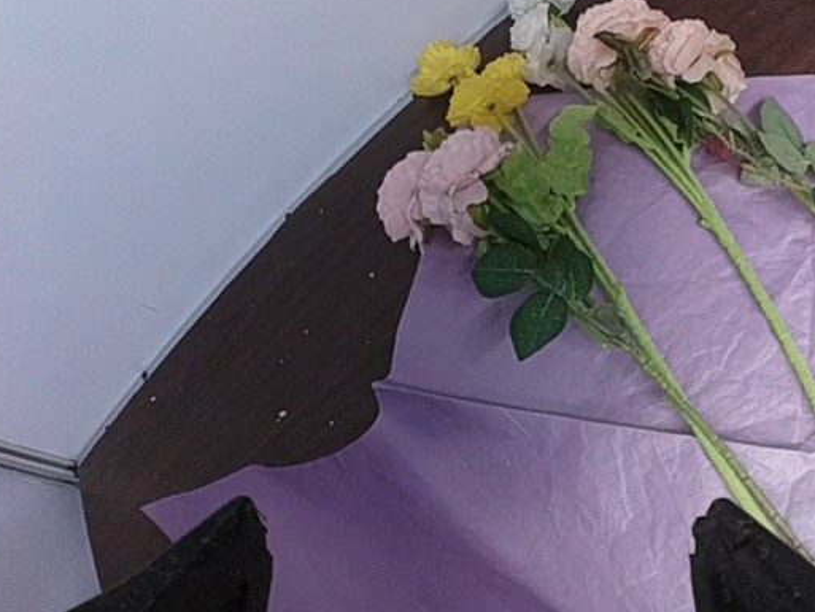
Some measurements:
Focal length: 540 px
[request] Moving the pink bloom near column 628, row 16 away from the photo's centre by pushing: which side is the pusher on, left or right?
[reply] Left.
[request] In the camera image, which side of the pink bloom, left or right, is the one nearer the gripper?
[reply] Left.
